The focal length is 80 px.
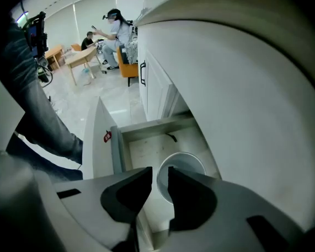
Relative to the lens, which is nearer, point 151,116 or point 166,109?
point 166,109

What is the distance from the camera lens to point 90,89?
1.038 m

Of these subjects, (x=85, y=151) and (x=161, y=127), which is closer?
(x=85, y=151)

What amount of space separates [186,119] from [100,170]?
190 millimetres

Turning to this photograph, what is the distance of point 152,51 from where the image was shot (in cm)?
19.8

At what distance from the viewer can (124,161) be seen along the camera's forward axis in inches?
5.23

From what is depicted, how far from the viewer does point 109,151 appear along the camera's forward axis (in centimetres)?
11.6

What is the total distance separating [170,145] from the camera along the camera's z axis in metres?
0.212

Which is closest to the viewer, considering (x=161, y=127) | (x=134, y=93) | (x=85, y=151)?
(x=85, y=151)

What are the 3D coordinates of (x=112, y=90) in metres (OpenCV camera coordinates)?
(-0.643, -0.507, 1.044)

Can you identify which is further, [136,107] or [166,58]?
[136,107]

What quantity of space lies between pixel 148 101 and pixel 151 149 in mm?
312

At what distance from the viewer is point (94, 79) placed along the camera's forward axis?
117.5cm

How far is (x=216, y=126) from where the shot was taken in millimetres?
63

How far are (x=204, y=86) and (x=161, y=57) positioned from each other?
0.465 feet

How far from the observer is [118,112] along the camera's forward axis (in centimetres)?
87.6

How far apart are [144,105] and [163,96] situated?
506 mm

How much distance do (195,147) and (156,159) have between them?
10.8 centimetres

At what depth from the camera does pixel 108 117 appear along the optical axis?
0.144 meters

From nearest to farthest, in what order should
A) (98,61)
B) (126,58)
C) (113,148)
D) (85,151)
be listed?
(85,151) < (113,148) < (126,58) < (98,61)

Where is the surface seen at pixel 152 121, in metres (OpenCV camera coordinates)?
(-0.010, -0.008, 0.180)

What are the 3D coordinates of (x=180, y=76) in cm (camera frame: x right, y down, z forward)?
(3.1, -6.9, 10.2)

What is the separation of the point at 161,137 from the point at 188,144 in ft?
0.250
